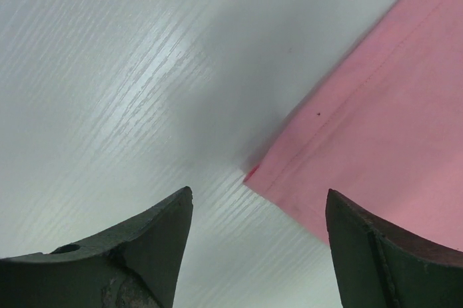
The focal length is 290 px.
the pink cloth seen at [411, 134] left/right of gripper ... Right.
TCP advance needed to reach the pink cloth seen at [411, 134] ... 47 millimetres.
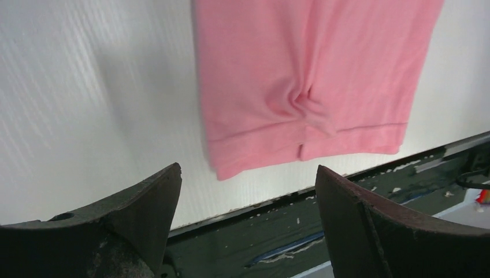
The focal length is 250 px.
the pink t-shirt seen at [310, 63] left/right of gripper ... Right.
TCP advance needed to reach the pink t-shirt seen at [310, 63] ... 93 millimetres.
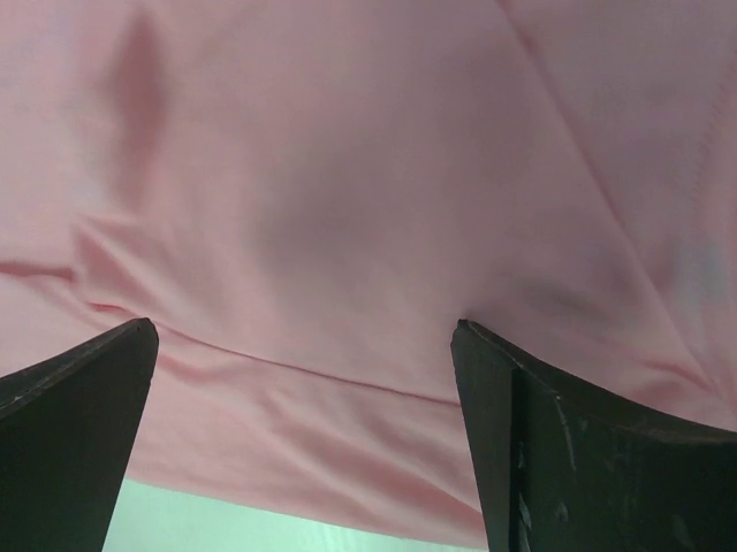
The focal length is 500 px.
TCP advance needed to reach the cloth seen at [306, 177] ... 42 millimetres.
